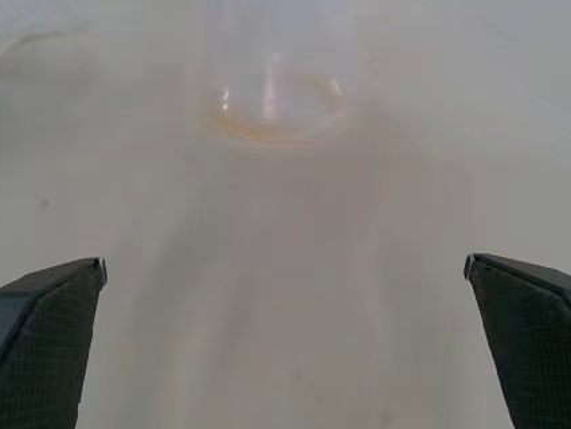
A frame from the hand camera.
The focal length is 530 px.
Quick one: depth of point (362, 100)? 29.7 centimetres
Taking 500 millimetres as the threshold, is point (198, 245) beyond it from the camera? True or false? false
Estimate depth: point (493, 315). 9.5 centimetres
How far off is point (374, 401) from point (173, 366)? 6.2 centimetres
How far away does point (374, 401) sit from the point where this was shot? 15.4 centimetres
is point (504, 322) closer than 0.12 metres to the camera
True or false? true
